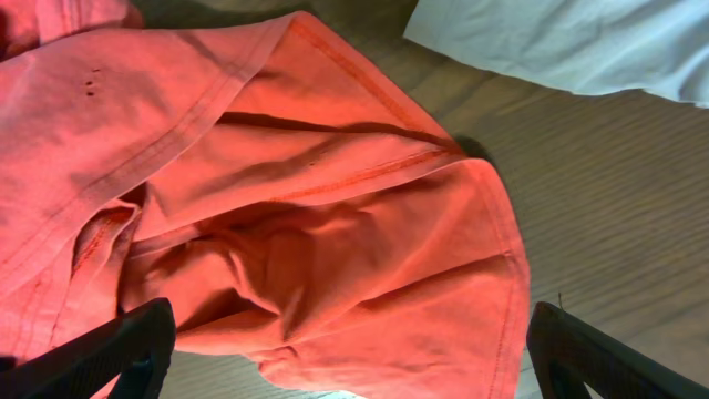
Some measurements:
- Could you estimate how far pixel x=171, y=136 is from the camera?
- 0.185 meters.
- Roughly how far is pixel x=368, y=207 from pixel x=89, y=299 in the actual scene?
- 0.165 meters.
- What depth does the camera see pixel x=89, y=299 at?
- 0.196 meters.
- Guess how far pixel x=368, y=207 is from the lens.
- 0.222 meters.
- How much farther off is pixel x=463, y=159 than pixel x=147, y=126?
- 0.032 meters.
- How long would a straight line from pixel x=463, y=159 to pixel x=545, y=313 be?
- 0.135 meters.
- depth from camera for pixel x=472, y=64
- 0.209 meters.
